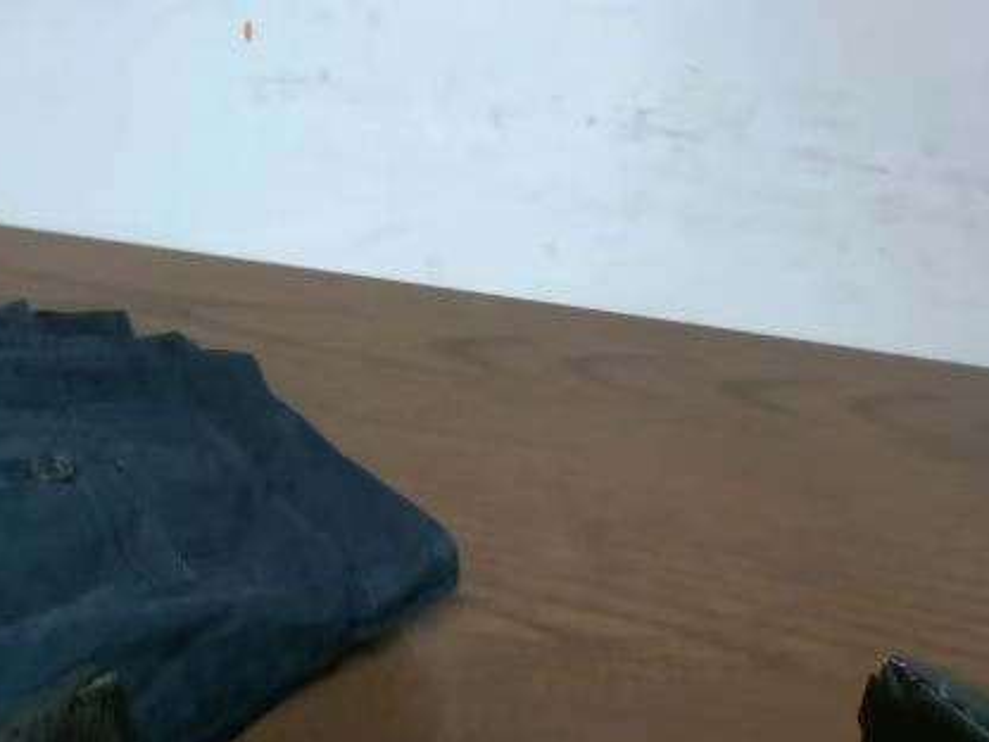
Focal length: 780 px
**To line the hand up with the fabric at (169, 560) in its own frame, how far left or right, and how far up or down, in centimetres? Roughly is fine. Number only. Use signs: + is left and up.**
(11, -8)

